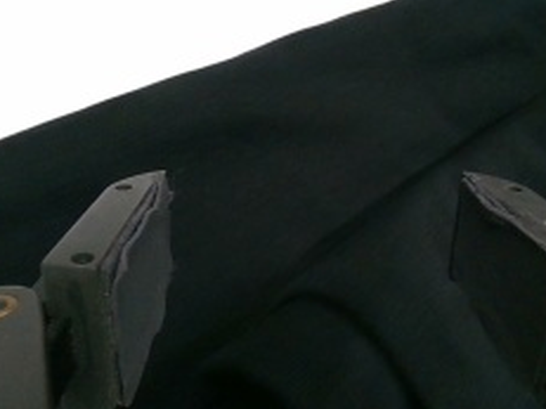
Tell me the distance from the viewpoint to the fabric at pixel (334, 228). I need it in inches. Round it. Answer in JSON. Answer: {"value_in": 7}
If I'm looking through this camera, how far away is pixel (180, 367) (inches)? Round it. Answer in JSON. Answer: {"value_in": 5}
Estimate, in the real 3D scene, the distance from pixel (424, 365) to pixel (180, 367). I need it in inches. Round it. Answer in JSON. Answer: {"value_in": 3}
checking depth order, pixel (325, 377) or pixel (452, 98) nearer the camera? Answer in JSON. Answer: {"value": "pixel (325, 377)"}
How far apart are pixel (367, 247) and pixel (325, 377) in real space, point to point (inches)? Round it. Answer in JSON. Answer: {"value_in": 2}
